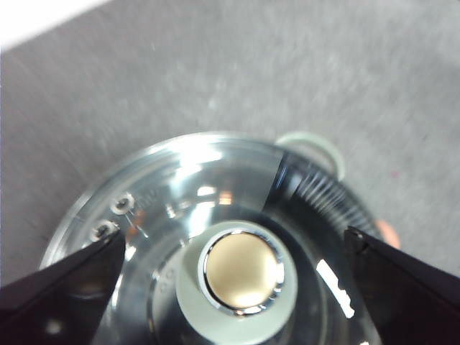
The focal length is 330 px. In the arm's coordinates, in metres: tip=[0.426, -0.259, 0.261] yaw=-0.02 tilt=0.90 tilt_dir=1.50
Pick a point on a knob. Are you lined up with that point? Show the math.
Knob: at (241, 272)
Where the gripper would land if it went straight down: (230, 269)
Offset right in the image: about 0.006 m
Offset up in the image: about -0.001 m
Image right, in the arm's axes = (cos(yaw), sin(yaw)) = (cos(-0.02), sin(-0.02)) = (1.000, -0.020)
Image up, in the arm's axes = (-sin(yaw), cos(yaw)) = (0.020, 1.000)
Move = offset right * image right + offset up * image up = 0.006 * (1.000, -0.020) + (-0.001) * (0.020, 1.000) = (0.006, -0.001) m
Target = tip + move = (0.426, -0.259) + (0.006, -0.001) = (0.432, -0.260) m
Length of the move = sqrt(0.006^2 + (-0.001)^2) = 0.006 m
Lined up (within 0.02 m)? 0.006 < 0.02, so yes
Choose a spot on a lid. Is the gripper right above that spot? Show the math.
Lid: at (215, 165)
Where the gripper would land if it went straight down: (230, 269)
Offset right in the image: about -0.010 m
Offset up in the image: about 0.104 m
Image right, in the arm's axes = (cos(yaw), sin(yaw)) = (cos(-0.02), sin(-0.02)) = (1.000, -0.020)
Image up, in the arm's axes = (-sin(yaw), cos(yaw)) = (0.020, 1.000)
Move = offset right * image right + offset up * image up = -0.010 * (1.000, -0.020) + 0.104 * (0.020, 1.000) = (-0.008, 0.104) m
Target = tip + move = (0.426, -0.259) + (-0.008, 0.104) = (0.418, -0.155) m
Length of the move = sqrt((-0.008)^2 + 0.104^2) = 0.104 m
Lined up (within 0.02 m)? 0.104 >= 0.02, so no
